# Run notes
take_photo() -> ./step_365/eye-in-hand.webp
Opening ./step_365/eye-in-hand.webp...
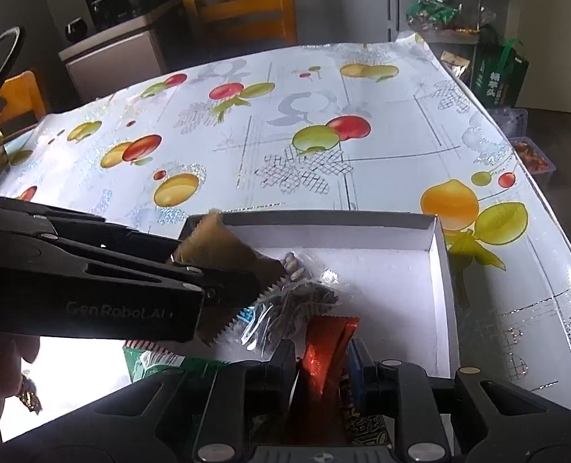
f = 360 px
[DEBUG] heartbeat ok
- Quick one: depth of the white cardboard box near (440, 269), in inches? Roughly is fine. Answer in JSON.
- {"estimate_in": 9}
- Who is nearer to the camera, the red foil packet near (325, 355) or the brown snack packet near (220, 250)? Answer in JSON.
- {"estimate": "red foil packet"}
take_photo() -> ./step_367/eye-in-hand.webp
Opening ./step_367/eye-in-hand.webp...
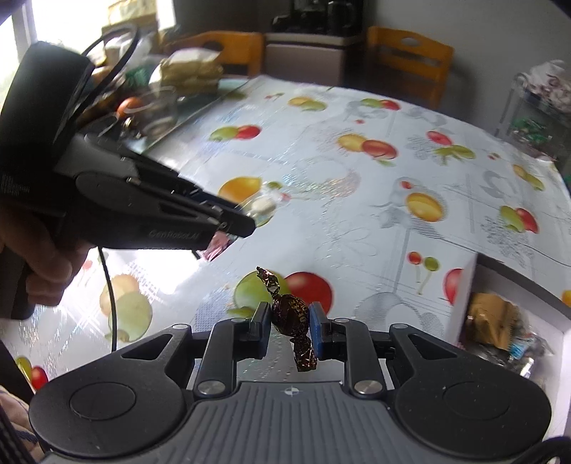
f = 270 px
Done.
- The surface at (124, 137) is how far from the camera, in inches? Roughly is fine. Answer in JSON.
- {"estimate_in": 18}
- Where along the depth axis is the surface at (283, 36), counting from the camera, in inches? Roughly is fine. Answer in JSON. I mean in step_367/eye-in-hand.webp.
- {"estimate_in": 36}
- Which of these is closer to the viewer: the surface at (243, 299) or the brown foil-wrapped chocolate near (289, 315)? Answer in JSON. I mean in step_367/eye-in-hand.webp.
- {"estimate": "brown foil-wrapped chocolate near (289, 315)"}
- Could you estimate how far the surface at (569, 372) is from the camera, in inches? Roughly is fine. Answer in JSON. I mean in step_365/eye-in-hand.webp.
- {"estimate_in": 6}
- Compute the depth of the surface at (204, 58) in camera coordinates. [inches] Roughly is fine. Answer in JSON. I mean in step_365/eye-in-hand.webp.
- {"estimate_in": 51}
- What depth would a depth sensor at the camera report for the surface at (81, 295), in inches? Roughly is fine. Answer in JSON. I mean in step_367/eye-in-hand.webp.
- {"estimate_in": 9}
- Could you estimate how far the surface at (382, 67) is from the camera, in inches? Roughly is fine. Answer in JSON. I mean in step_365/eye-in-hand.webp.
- {"estimate_in": 19}
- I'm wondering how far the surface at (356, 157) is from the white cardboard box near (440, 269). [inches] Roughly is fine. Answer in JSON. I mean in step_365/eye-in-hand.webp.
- {"estimate_in": 7}
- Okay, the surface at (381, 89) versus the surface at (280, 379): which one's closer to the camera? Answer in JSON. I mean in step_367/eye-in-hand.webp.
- {"estimate": "surface at (280, 379)"}
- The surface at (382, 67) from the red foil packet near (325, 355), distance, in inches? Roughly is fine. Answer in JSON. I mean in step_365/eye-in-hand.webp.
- {"estimate_in": 19}
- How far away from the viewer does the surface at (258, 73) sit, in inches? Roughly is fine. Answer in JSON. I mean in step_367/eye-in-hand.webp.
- {"estimate_in": 25}
